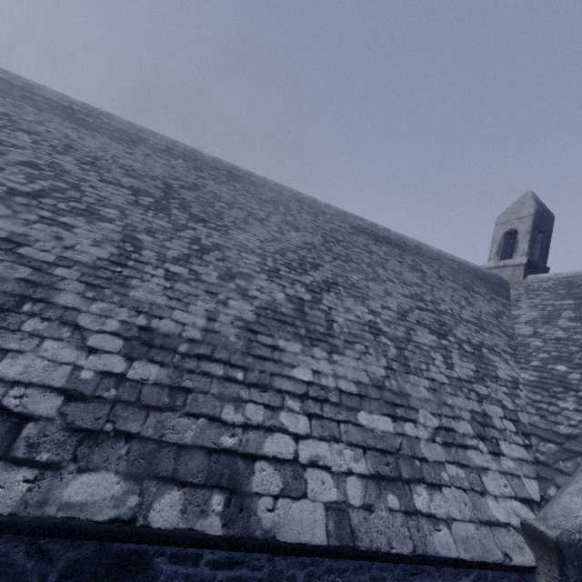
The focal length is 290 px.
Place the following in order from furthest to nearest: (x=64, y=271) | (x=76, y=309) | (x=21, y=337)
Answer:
(x=64, y=271) → (x=76, y=309) → (x=21, y=337)

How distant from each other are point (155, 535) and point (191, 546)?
1.01 ft

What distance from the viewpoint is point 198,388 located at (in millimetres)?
3244

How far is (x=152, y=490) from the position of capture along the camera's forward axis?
7.92ft

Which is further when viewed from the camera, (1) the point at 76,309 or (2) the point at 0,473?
(1) the point at 76,309

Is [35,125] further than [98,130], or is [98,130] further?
[98,130]

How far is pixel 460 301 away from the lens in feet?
26.8

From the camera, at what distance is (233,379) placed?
3.50 meters

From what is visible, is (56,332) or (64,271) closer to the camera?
(56,332)

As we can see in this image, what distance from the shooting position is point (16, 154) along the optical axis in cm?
529

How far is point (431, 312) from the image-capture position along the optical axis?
6.94m

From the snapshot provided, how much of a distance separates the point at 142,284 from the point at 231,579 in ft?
11.1

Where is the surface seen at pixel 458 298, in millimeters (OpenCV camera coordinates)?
(4766, 220, 8266)

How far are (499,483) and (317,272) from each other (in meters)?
4.38

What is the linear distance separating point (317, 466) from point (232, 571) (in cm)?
115

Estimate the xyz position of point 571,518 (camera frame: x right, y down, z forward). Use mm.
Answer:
(3305, 2683, 3428)

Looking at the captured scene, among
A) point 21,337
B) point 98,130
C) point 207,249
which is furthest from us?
point 98,130

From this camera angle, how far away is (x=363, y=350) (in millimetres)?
4875

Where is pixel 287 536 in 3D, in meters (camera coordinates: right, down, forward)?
(-0.03, 2.14, 2.54)

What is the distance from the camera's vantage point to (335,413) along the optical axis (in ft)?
12.2

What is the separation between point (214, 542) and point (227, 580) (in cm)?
53

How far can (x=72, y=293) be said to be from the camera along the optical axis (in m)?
3.49

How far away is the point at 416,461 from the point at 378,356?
1642 millimetres
